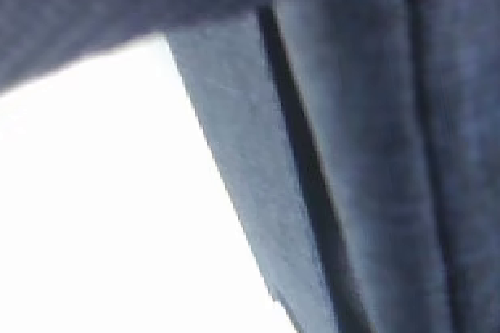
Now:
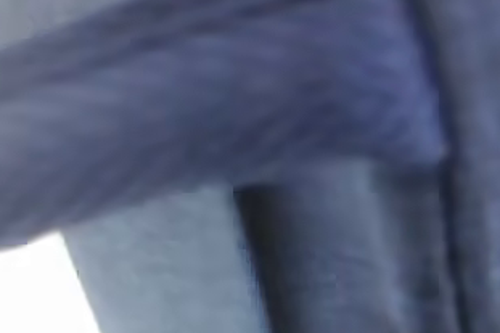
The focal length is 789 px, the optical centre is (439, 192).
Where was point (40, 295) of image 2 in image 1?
[187, 214]
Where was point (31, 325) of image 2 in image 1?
[180, 242]
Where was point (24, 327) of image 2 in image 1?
[175, 244]
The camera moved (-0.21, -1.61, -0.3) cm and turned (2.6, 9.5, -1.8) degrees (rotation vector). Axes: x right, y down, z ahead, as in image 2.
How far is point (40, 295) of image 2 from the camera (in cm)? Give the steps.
Same point in image 1: (187, 214)
Lens distortion: too large to triangulate
Depth ≈ 24.2 cm
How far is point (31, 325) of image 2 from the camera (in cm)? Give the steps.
Same point in image 1: (180, 242)
Lens distortion: small
Without the rotation = (180, 242) rotated by (-2.6, -9.5, 1.8) degrees = (22, 272)
Parallax in y = 272 - 325 = -53 px
Pixels from centre = 272 - 192 = 80 px
Depth = (focal length × move down - pixels from centre × move ahead) / parallax = (789 × (-1.61) - 80 × (-0.3)) / (-53) = (-1270.29 - (-24)) / (-53) = -1246.29 / (-53) = 23.5 cm
